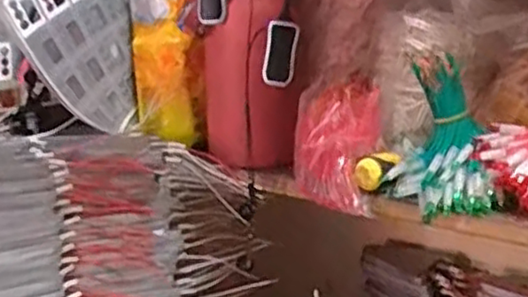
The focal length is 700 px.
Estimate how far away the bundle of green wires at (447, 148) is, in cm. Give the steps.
Edge pixels: (417, 57), (445, 215)
Physical size ~ 12.5 cm
Apparent size = sqrt((445 - 417)**2 + (215 - 57)**2) = 160 px
Distance from the camera = focal length * physical size / apparent size = 700 * 12.5 / 160 = 54.7 cm
